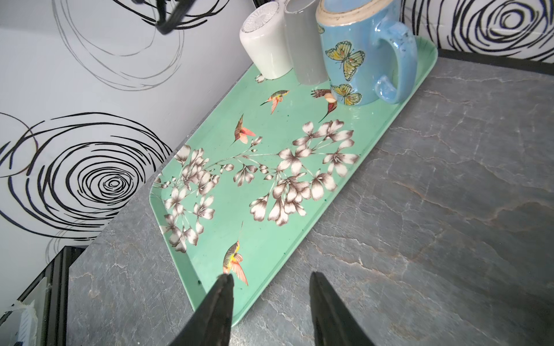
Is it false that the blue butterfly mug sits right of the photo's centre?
no
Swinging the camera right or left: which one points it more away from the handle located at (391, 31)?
left
